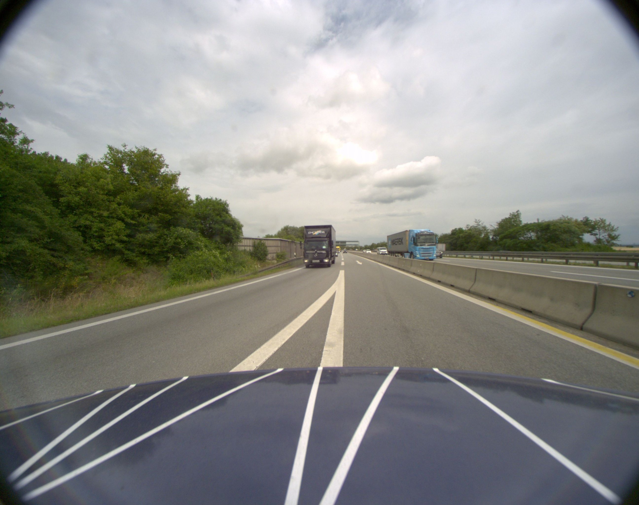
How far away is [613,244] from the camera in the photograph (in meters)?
48.2

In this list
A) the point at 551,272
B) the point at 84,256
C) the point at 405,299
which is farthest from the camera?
the point at 551,272

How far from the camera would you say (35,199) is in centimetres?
856

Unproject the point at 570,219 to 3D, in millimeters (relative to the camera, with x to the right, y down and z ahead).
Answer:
(54191, -7637, 48616)

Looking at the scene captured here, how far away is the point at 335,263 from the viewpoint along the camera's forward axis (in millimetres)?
25107

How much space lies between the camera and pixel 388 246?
4111 centimetres

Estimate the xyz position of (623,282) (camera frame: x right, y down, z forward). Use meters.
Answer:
(12.63, 1.16, 9.35)

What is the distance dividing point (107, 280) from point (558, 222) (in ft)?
235

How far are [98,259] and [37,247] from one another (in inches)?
144

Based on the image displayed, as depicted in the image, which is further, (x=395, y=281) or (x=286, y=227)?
(x=286, y=227)

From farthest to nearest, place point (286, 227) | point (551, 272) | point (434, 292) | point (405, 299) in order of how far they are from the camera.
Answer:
point (286, 227) → point (551, 272) → point (434, 292) → point (405, 299)

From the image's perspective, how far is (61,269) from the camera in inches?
322

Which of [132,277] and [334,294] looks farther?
[132,277]

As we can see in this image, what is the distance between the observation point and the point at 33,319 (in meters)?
6.58

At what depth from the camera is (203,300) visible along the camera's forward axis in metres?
8.06

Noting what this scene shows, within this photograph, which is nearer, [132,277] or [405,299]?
[405,299]

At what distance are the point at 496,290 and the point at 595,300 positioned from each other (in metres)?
2.45

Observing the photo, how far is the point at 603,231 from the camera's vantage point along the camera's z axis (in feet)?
153

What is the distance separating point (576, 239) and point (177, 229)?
233 ft

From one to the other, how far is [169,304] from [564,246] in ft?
237

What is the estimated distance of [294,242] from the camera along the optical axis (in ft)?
112

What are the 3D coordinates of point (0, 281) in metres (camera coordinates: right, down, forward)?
(-10.54, 0.88, 7.39)

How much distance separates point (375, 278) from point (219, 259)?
1047 centimetres
